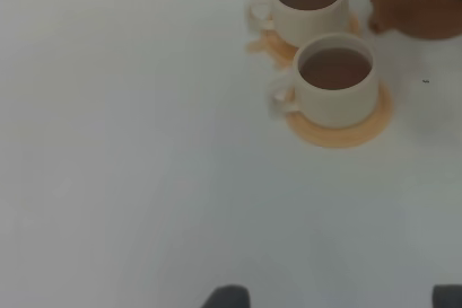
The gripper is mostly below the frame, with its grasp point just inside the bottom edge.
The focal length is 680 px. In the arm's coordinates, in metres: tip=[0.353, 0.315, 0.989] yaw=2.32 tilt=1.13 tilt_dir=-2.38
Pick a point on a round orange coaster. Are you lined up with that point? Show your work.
Round orange coaster: at (350, 137)
Going straight down, the gripper lands: below the image
Gap right in the image ≈ 0.004 m
Gap up in the image ≈ 0.181 m
Image right, in the arm's axes = (cos(yaw), sin(yaw)) = (cos(2.32), sin(2.32)) = (-0.681, 0.732)
Image up, in the arm's axes = (-sin(yaw), cos(yaw)) = (-0.732, -0.681)
Move = gap right * image right + gap up * image up = 0.004 * (-0.681, 0.732) + 0.181 * (-0.732, -0.681) = (-0.135, -0.120) m
Target = tip + move = (0.353, 0.315) + (-0.135, -0.120) = (0.218, 0.195) m
Distance to move = sqrt((-0.135)^2 + (-0.120)^2) = 0.181 m
Lined up (within 0.02 m)? 0.181 >= 0.02, so no
